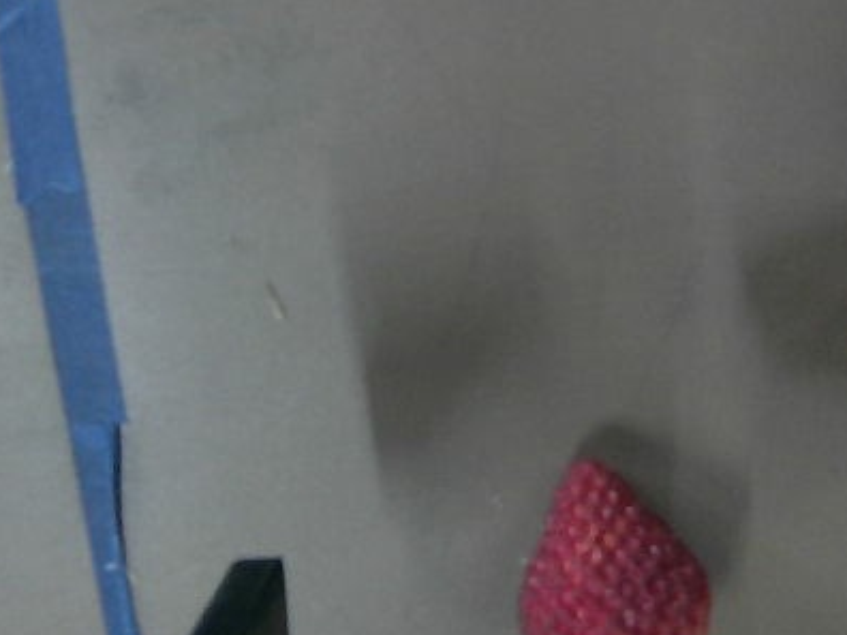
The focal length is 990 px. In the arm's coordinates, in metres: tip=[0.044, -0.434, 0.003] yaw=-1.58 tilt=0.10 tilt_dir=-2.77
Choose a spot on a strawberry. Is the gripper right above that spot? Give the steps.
Strawberry: at (614, 591)
Going straight down, the gripper lands at: (581, 576)
Error right in the image ≈ 0.004 m
Error up in the image ≈ 0.003 m
Image right, in the arm's axes = (cos(yaw), sin(yaw)) = (cos(-1.58), sin(-1.58)) = (-0.009, -1.000)
Image up, in the arm's axes = (-sin(yaw), cos(yaw)) = (1.000, -0.009)
Move = error right · image right + error up · image up = 0.004 · (-0.009, -1.000) + 0.003 · (1.000, -0.009) = (0.003, -0.004) m
Goal = tip + move = (0.044, -0.434) + (0.003, -0.004) = (0.047, -0.438) m
Length of the move = √(0.003² + (-0.004)²) = 0.005 m
Lined up (within 0.02 m)? 0.005 < 0.02, so yes
